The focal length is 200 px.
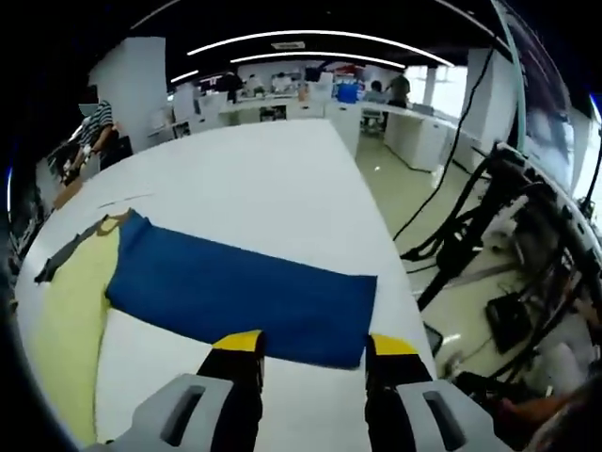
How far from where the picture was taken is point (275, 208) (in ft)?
0.908

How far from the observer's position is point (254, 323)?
153 millimetres

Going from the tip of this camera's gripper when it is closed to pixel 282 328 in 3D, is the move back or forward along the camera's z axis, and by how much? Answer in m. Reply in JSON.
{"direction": "forward", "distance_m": 0.023}

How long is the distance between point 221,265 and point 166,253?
0.290 feet

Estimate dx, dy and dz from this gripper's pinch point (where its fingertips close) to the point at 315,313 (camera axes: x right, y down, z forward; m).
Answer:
(-0.007, 0.005, 0.033)

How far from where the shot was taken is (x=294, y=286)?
182mm

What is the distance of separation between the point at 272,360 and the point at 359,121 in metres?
2.312

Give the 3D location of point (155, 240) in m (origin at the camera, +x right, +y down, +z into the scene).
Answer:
(-0.221, -0.002, 0.223)

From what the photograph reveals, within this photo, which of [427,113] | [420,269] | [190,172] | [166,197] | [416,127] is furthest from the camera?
[427,113]

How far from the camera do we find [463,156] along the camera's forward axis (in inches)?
93.77

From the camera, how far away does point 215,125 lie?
1811 mm

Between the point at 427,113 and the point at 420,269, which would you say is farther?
the point at 427,113

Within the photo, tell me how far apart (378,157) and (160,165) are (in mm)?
2664

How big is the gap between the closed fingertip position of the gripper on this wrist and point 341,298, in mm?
48

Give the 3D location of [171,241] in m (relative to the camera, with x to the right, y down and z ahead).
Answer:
(-0.187, 0.000, 0.222)

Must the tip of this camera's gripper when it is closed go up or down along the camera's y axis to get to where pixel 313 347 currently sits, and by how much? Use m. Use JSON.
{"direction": "down", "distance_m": 0.026}

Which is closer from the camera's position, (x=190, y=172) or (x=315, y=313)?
(x=315, y=313)

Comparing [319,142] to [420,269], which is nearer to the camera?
[319,142]

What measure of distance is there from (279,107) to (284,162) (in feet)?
15.156

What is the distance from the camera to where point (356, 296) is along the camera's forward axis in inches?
6.77

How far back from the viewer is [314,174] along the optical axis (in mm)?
356

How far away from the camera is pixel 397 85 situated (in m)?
2.809

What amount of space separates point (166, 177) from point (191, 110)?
6.864 ft

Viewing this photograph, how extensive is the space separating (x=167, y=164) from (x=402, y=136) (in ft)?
9.368

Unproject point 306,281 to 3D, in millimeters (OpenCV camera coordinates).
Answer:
(-4, 37, 187)

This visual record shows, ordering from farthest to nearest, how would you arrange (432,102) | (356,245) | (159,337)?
(432,102) > (356,245) > (159,337)

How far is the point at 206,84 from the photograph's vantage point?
303.7cm
